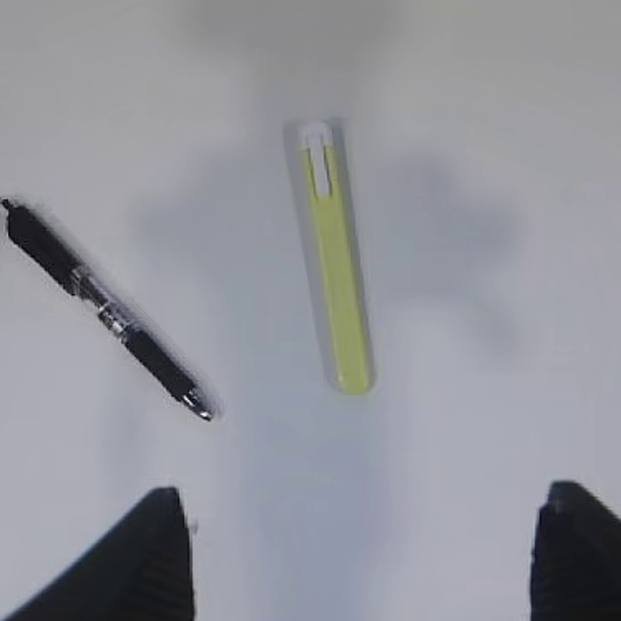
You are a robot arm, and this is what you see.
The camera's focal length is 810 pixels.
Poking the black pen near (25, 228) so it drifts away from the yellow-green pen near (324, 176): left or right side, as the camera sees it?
Right

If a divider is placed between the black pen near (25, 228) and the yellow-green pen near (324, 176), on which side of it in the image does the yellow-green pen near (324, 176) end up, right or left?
Right

